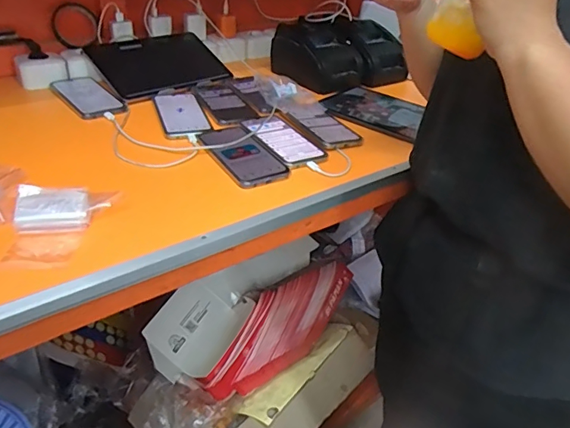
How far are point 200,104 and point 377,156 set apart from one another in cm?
34.5

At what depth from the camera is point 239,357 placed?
2.999ft

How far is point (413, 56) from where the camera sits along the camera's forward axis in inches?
24.04

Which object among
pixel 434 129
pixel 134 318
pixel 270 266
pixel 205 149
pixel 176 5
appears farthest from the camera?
pixel 134 318

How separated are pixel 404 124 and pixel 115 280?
0.59 metres

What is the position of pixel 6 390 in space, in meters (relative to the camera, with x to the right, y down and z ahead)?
(-0.521, 0.330, 0.863)

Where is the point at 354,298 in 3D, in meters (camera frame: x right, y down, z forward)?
(0.203, 0.246, 1.340)

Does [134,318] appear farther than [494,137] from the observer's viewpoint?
Yes

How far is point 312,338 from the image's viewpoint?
103.9 cm

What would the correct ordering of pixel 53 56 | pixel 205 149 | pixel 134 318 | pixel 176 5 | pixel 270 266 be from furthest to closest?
pixel 134 318 → pixel 270 266 → pixel 176 5 → pixel 53 56 → pixel 205 149

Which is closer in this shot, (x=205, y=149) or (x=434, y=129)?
(x=434, y=129)

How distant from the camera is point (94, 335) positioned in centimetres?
118.2

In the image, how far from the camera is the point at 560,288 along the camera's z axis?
499 mm

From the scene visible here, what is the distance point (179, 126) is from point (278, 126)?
0.544ft

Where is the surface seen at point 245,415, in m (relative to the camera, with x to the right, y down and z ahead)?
(-0.080, 0.405, 0.927)

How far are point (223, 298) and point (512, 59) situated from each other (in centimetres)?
85.1

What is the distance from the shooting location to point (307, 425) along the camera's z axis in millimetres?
949

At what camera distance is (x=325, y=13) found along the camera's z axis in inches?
48.22

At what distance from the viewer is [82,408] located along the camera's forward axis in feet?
3.22

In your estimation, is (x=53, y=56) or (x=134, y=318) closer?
(x=53, y=56)

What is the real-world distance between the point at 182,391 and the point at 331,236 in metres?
0.67

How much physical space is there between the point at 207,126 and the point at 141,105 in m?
0.16

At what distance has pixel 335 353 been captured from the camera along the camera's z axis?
1060 millimetres
